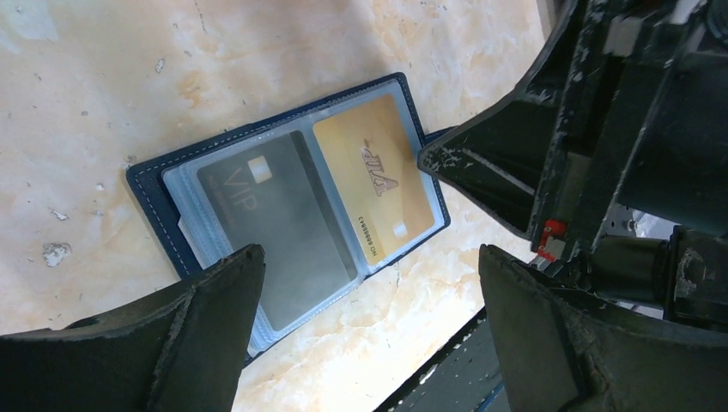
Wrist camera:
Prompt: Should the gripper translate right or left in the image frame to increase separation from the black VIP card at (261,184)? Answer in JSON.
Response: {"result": "right"}

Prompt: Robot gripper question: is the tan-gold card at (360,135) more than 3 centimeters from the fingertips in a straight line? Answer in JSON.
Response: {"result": true}

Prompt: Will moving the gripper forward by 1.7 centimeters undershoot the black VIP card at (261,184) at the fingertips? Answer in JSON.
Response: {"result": true}

